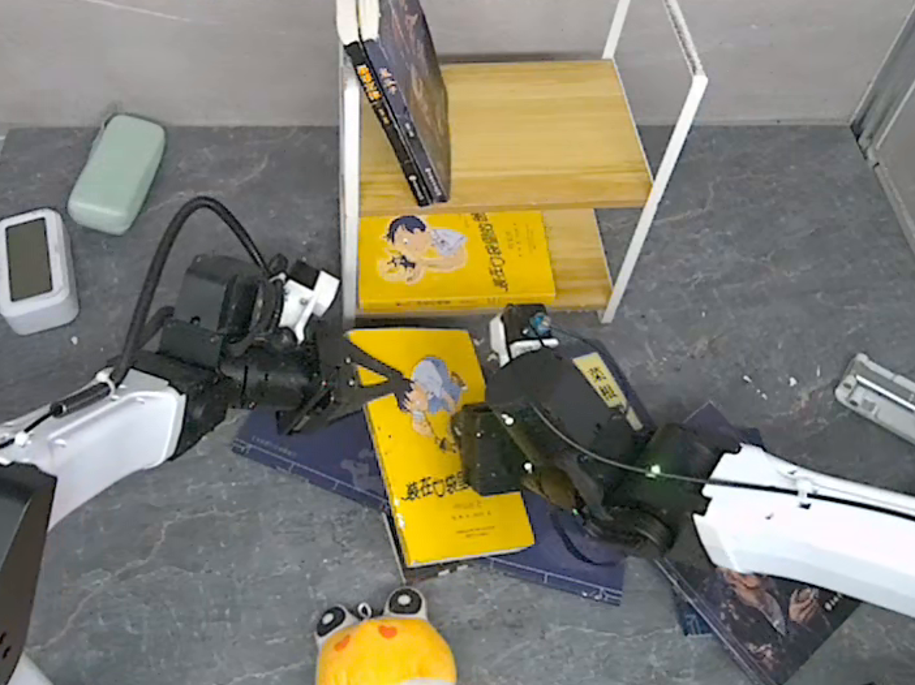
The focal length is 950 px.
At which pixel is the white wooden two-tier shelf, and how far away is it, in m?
(557, 138), 0.936 m
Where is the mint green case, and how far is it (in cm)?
(115, 177), 115.4 cm
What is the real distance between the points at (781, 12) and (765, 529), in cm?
77.9
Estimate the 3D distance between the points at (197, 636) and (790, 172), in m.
0.879
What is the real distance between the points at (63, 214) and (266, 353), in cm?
42.7
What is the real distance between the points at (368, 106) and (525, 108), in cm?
25.1
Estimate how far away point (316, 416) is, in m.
0.802
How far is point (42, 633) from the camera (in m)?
0.842
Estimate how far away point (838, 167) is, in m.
1.206
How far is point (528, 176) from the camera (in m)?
0.908
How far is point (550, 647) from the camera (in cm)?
83.1
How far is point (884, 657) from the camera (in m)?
0.829
